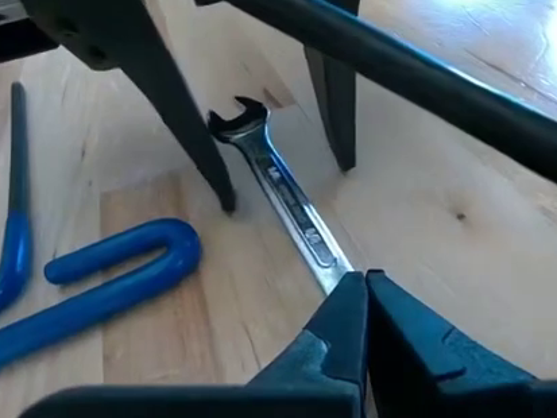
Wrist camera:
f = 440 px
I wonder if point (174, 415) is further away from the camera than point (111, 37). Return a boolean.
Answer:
false
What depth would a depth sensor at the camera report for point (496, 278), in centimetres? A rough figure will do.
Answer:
12 cm
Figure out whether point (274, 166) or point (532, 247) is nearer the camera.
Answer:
point (532, 247)
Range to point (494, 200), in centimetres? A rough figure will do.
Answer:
14 cm
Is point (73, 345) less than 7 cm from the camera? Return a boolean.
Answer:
false
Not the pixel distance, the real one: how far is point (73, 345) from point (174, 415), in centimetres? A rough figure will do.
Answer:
12 cm
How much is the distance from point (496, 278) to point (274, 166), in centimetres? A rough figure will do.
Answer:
9 cm
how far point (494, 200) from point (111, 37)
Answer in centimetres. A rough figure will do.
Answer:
13 cm
